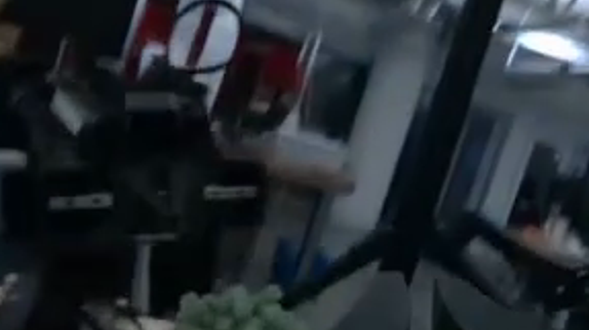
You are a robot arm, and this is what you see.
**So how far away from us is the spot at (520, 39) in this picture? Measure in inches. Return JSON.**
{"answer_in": 178.3}

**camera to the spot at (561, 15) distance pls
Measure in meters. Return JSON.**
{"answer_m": 4.475}

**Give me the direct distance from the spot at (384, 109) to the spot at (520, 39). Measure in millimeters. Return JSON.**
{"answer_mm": 1073}

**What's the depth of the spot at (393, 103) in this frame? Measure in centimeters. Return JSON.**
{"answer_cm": 451.5}

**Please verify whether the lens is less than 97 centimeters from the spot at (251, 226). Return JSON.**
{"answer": true}

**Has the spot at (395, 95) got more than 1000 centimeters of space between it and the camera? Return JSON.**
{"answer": false}

